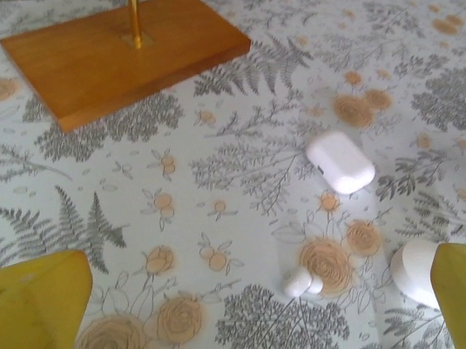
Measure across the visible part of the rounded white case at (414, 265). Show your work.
True span ≈ 4.0 cm
Opposite edges: (414, 240), (415, 300)
Apparent span = √((415 - 414)² + (300 - 240)²) = 60 px
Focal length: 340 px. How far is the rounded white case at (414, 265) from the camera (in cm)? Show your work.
Distance = focal length · true span / apparent span = 340 · 4.0 / 60 = 22.7 cm
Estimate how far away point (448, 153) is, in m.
0.343
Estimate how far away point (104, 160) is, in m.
0.269
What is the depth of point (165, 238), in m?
0.238
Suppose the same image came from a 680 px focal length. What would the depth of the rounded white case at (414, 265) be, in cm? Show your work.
Distance = focal length · true span / apparent span = 680 · 4.0 / 60 = 45.3 cm
